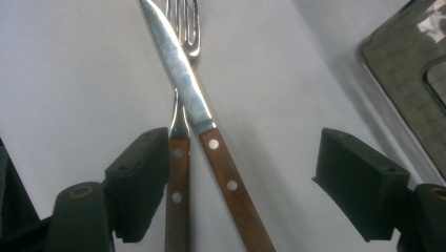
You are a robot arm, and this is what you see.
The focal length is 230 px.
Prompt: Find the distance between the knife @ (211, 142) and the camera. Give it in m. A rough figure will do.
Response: 0.14 m.

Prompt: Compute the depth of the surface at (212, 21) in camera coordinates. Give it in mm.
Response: 163 mm.

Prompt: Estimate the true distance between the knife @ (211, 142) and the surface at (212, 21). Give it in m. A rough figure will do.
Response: 0.09 m.

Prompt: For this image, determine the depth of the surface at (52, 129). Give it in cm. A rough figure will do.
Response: 15 cm.

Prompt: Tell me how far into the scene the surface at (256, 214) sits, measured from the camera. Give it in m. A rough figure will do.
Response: 0.14 m.

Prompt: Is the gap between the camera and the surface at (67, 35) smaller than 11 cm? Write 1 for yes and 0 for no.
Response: 0

